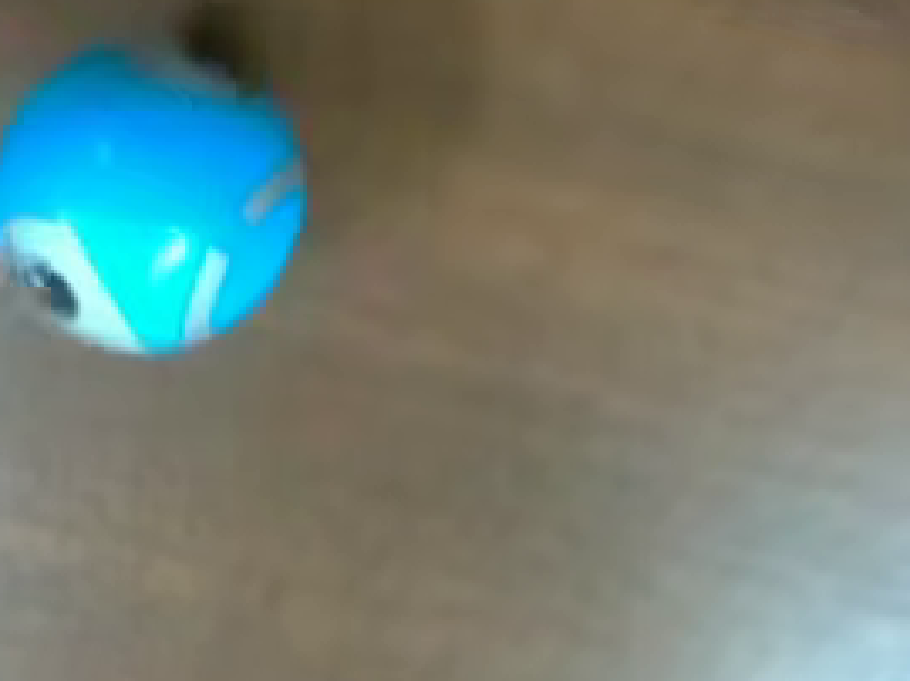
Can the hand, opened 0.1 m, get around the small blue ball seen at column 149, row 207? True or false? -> True.
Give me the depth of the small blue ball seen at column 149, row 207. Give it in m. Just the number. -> 0.192
